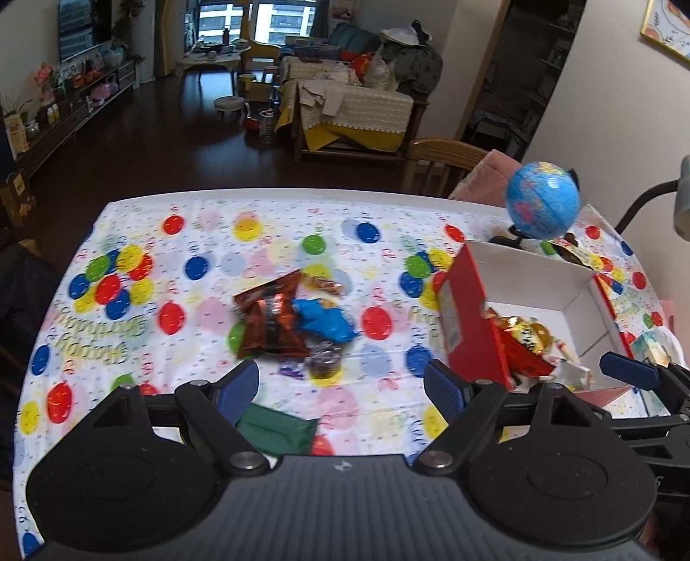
Okay, point (328, 100) versus the brown packet at (270, 319): which one's closer to the camera?
(A) point (328, 100)
(B) the brown packet at (270, 319)
-> B
I want the one farther from the camera, the blue packet at (324, 319) or point (389, 27).
(A) the blue packet at (324, 319)
(B) point (389, 27)
-> B
Please determine how far apart the blue packet at (324, 319) and the brown packet at (270, 319) are.
(A) 6 centimeters
(B) 13 centimeters
(C) 3 centimeters
-> A
hey which is further back, point (440, 485) or point (211, 38)
(A) point (211, 38)
(B) point (440, 485)
-> A
Is point (430, 21) or is point (577, 117) the farther one from the camera?
(A) point (577, 117)
(B) point (430, 21)
-> B
What distance separates point (537, 79) from the camera?
(A) 119 centimeters
(B) 246 centimeters
-> B
